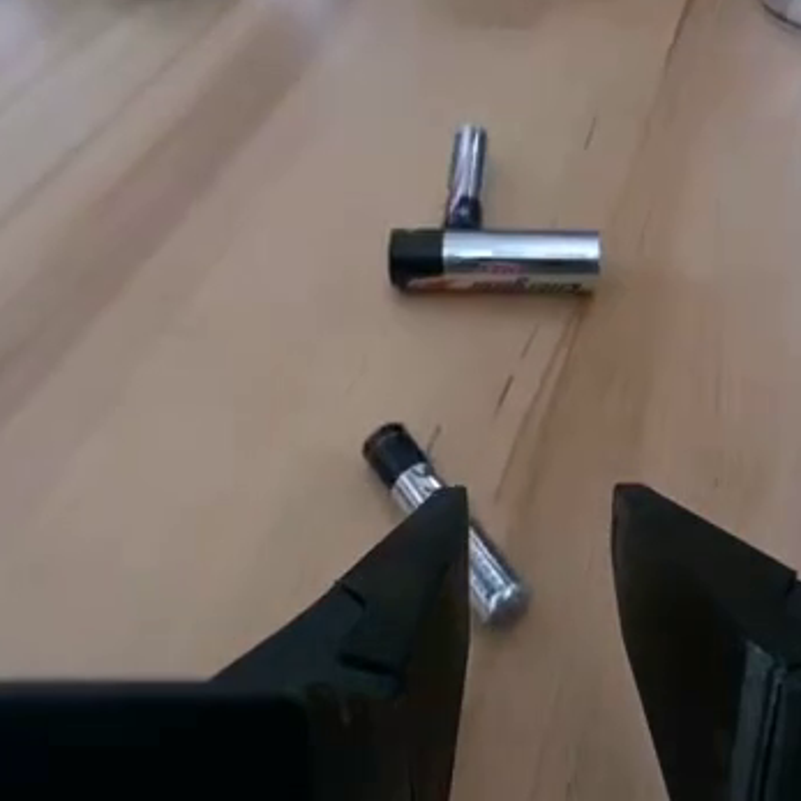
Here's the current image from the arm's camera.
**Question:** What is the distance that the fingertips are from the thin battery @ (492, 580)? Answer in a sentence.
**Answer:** The thin battery @ (492, 580) sits 0.024 m from the gripper's fingertips.

